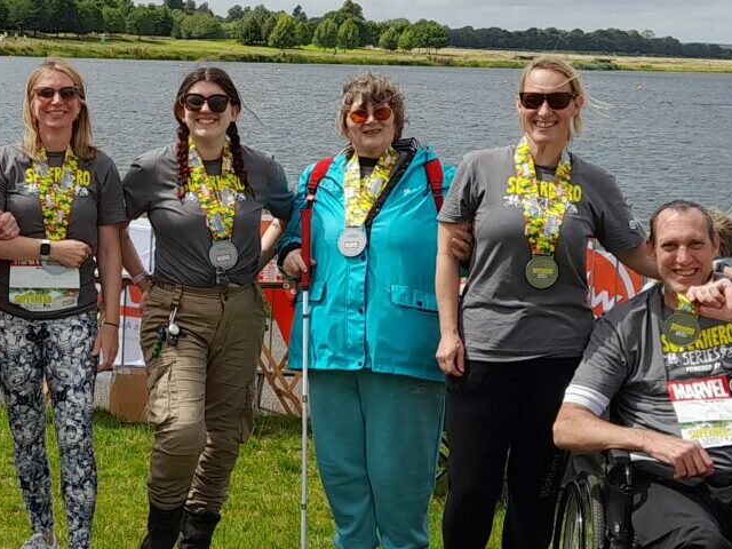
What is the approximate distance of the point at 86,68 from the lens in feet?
254

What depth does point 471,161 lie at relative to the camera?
4.64 meters

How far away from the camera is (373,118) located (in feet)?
15.2

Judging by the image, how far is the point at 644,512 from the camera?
431 centimetres

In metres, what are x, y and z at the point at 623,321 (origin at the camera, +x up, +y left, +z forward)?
(-0.12, -0.67, 4.50)

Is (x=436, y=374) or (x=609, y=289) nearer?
(x=436, y=374)

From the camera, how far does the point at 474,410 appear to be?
4.60m

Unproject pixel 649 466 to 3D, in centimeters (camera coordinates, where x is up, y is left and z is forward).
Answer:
(-49, -71, 437)

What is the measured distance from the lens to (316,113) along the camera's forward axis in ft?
149

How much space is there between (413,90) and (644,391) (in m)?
66.1

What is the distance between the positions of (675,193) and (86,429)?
2962 cm

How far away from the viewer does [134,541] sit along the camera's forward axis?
18.1 ft

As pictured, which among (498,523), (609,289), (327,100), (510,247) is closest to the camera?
(510,247)

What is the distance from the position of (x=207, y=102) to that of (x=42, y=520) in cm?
132

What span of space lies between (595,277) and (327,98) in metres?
47.5

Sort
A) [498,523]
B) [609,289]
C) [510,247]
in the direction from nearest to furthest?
[510,247], [498,523], [609,289]

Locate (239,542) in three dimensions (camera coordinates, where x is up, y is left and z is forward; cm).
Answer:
(-90, 42, 563)

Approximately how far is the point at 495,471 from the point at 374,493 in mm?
361

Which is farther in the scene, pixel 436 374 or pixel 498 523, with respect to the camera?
pixel 498 523

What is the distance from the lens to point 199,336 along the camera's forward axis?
15.7 ft

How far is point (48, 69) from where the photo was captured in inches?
183

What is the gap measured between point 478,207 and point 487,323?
31 cm
